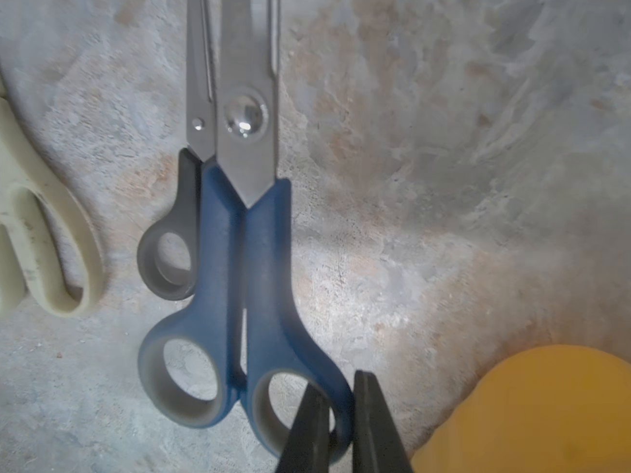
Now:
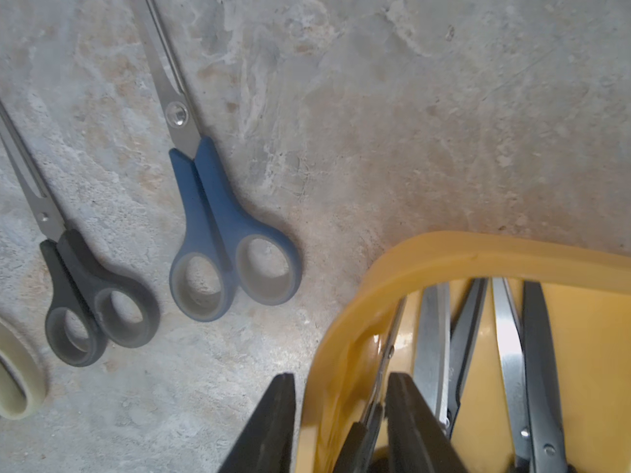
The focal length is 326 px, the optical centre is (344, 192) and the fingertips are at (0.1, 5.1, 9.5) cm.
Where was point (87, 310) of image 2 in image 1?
[198, 243]
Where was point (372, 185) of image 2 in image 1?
[578, 272]
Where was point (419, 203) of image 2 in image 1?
[612, 311]
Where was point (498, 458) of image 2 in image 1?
out of view
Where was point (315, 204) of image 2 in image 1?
[509, 260]
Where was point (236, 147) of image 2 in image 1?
[461, 164]
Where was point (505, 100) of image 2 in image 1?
out of view
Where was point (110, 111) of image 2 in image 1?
[338, 47]
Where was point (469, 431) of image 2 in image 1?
out of view
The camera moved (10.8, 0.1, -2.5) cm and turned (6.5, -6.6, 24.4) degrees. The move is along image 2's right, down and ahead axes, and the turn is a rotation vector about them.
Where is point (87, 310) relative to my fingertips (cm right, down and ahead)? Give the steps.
Match in image 1: (198, 243)
Lens distortion: small
With the camera's turn undone = (198, 243) rotated by (-6.5, 6.6, -24.4) degrees = (277, 326)
Disparity in x = 277 - 87 = 190 px
Pixels from centre = 277 - 344 = -67 px
Depth = (focal length * move right - pixels from centre * move ahead) / disparity = (326 * 10.8 - (-67) * (-2.5)) / 190 = (3520.8 - 167.5) / 190 = 3353.3 / 190 = 17.6 cm
Right of the camera: about -13.9 cm
Down from the camera: about 5.9 cm
Offset = (right, down, depth) - fingertips = (-13.9, 5.9, 17.6) - (0.1, 5.1, 9.5) = (-14.0, 0.8, 8.1) cm
Would the fingertips close on that exact spot? no
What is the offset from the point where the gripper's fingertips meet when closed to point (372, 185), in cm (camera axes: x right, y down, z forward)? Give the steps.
Match in image 1: (578, 272)
Lens distortion: small
With the camera's turn undone = (578, 272) rotated by (-6.5, 6.6, -24.4) degrees = (667, 195)
Disparity in x = 667 - 372 = 295 px
Pixels from centre = 667 - 344 = 323 px
Depth = (focal length * move right - pixels from centre * move ahead) / disparity = (326 * 10.8 - 323 * (-2.5)) / 295 = (3520.8 - (-807.5)) / 295 = 4328.3 / 295 = 14.7 cm
Right of the camera = (x - centre x) * depth / focal length = (372 - 344) * 14.7 / 326 = 1.3 cm
Down from the camera = (y - centre y) * depth / focal length = (185 - 192) * 14.7 / 326 = -0.3 cm
Offset = (right, down, depth) - fingertips = (1.3, -0.3, 14.7) - (0.1, 5.1, 9.5) = (1.2, -5.4, 5.2) cm
Would the fingertips close on that exact spot? no
